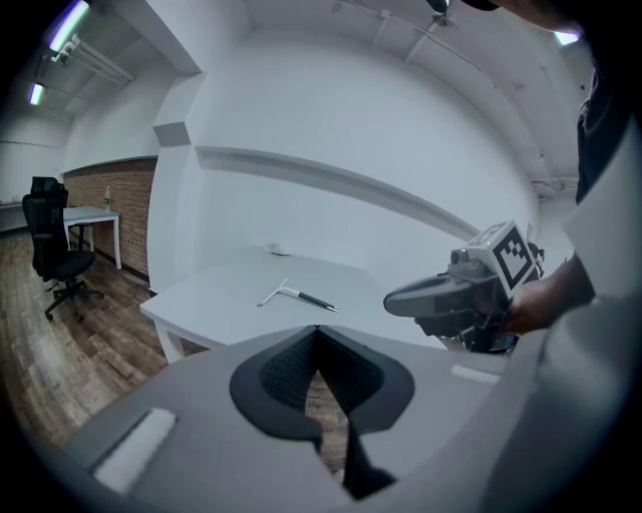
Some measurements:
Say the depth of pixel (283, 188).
~1164 mm.
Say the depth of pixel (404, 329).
~508 mm.
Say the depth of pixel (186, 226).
~1076 mm.
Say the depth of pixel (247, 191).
~1147 mm.
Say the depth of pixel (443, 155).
~1031 mm.
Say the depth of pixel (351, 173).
~1074 mm.
